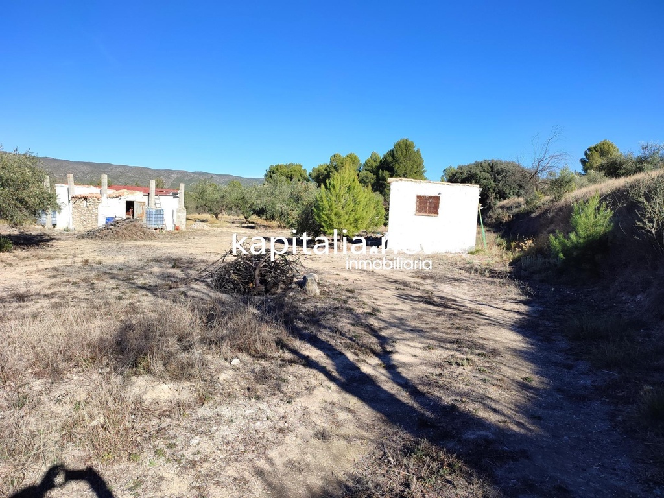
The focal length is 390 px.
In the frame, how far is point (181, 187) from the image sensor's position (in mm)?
28750

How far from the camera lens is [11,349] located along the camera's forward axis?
4.12 meters

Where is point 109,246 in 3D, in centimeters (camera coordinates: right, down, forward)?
(-1029, -13, 1794)

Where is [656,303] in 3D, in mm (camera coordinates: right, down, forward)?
(5480, 914, 6559)

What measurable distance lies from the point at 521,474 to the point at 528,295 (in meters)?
7.07

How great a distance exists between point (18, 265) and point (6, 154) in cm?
514

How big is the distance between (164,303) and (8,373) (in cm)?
308

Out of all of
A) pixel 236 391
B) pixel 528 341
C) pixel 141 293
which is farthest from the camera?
pixel 141 293

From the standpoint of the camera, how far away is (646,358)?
189 inches

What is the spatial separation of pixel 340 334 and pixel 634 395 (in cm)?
346

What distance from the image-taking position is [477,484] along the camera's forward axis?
8.68 feet

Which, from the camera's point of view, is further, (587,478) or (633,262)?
(633,262)

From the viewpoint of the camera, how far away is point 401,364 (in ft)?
15.9

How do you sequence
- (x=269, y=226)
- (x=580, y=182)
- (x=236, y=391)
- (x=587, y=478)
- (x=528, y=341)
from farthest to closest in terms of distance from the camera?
(x=269, y=226) → (x=580, y=182) → (x=528, y=341) → (x=236, y=391) → (x=587, y=478)

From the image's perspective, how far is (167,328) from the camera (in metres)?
5.07

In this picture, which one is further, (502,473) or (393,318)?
(393,318)

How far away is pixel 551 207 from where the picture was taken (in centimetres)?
1866

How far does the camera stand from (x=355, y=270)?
12.3 meters

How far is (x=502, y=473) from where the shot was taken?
2.76 meters

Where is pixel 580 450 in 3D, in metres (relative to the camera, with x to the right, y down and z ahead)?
(1.98, 1.60, 3.09)

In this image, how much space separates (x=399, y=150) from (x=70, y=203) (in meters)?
30.3

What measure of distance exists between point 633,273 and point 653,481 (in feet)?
24.1

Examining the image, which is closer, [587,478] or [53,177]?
[587,478]
